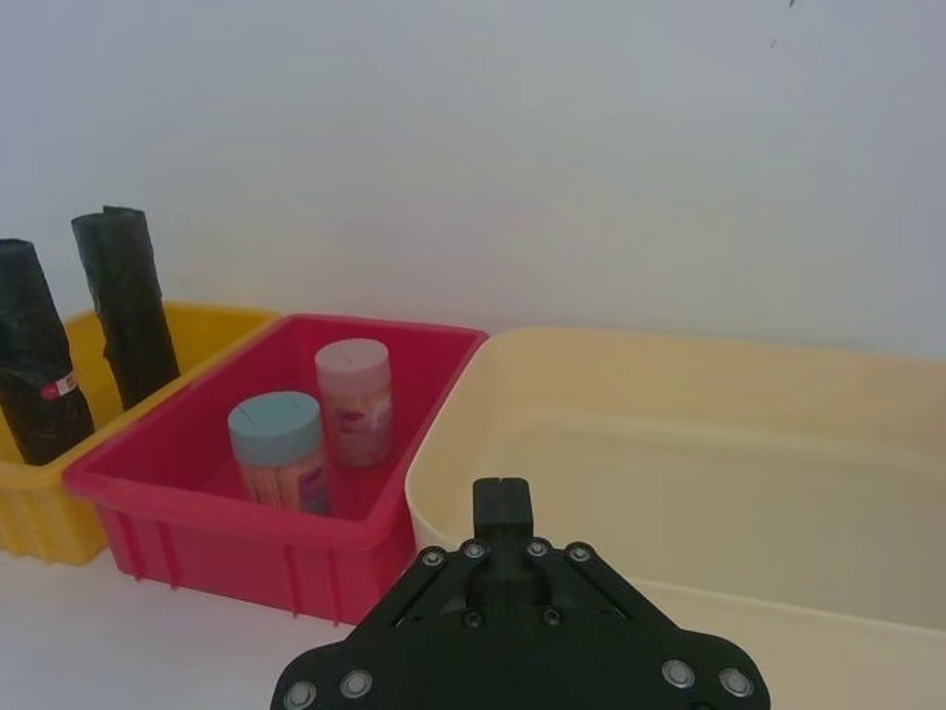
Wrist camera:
Input: Judging from the image, how far is the lid at x=274, y=425 from the pink-lidded jar at x=352, y=369?
A: 0.048 m
B: 0.076 m
C: 0.121 m
D: 0.193 m
Output: B
Input: which one is more distant the lid at x=274, y=425 or the cream basin
A: the cream basin
B: the lid
Output: A
Input: How far from the camera would you say the pink-lidded jar at x=352, y=369 is?
A: 0.374 m
B: 0.185 m
C: 0.754 m
Output: A
Input: Please check if the lid at x=274, y=425's width goes beyond 0.07 m.
A: No
B: Yes
Output: A
